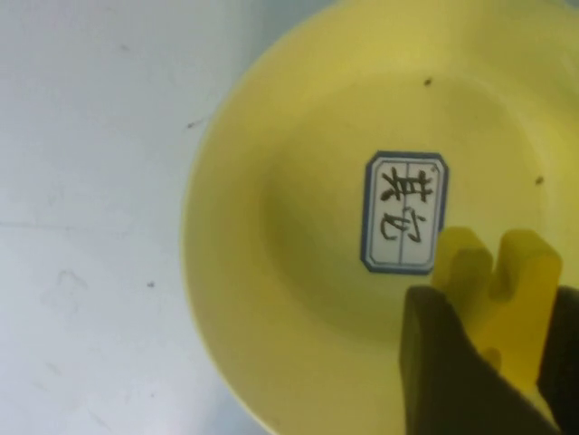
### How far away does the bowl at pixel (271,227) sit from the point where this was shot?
Approx. 168 millimeters.

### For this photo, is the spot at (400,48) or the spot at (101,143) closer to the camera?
The spot at (400,48).

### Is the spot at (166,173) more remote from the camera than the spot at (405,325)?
Yes.

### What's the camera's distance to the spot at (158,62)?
Approx. 170 millimeters.

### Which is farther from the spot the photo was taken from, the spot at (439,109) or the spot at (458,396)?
The spot at (439,109).

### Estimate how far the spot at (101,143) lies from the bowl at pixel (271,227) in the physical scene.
Approx. 61 millimeters.

